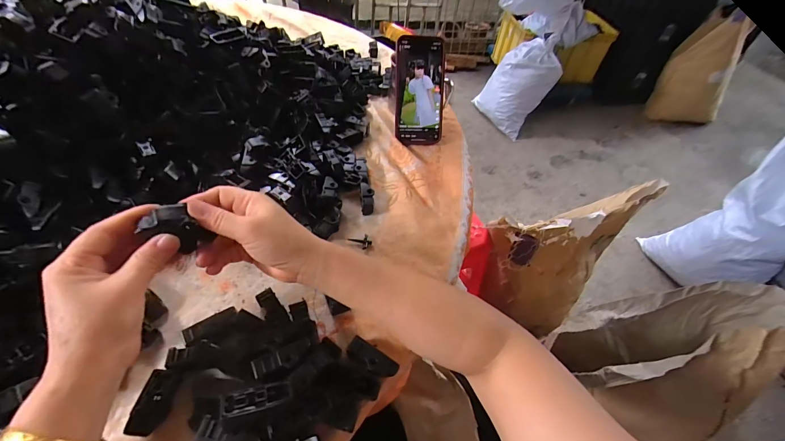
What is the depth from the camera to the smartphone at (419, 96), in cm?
52.6
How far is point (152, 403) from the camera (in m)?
0.275
